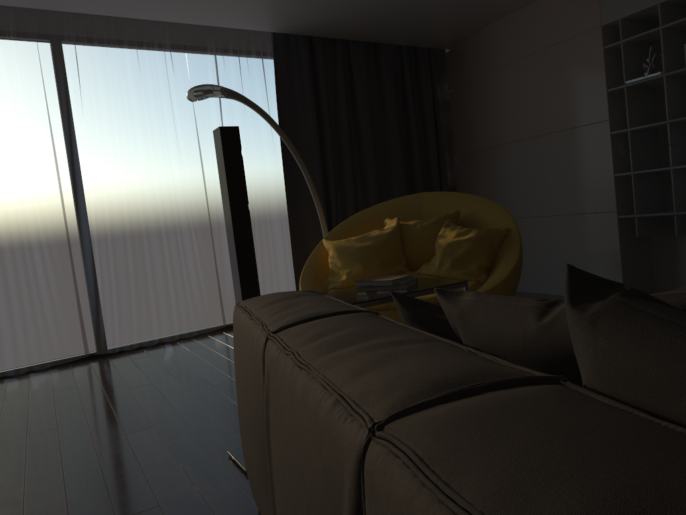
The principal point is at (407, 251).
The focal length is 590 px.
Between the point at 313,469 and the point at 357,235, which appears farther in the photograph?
the point at 357,235

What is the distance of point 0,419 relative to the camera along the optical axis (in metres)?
3.21

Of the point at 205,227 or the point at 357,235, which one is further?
the point at 205,227

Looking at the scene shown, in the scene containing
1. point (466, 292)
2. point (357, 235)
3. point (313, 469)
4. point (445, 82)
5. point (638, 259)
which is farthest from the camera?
point (445, 82)

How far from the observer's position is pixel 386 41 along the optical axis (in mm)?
5642

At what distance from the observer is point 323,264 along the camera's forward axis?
4156mm

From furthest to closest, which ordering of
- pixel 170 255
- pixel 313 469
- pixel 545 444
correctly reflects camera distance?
1. pixel 170 255
2. pixel 313 469
3. pixel 545 444

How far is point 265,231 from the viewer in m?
5.46

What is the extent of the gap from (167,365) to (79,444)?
1.45 meters

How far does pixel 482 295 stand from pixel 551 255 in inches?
170

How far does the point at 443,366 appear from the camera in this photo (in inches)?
31.1

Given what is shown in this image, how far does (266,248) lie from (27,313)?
1926mm

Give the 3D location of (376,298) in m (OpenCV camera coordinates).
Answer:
(-0.12, 0.18, 2.30)

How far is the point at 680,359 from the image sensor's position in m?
0.56

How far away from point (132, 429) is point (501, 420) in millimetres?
2707

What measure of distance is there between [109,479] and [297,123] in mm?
3686

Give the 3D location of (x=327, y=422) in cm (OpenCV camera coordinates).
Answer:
(-11, 23, 79)

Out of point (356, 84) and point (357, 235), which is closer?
point (357, 235)

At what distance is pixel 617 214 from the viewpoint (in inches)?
178

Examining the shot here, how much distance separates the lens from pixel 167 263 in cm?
491

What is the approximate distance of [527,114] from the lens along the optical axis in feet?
17.0

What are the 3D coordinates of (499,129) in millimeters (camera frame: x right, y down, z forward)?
(862, -1151, 5539)

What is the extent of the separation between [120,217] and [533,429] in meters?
4.80
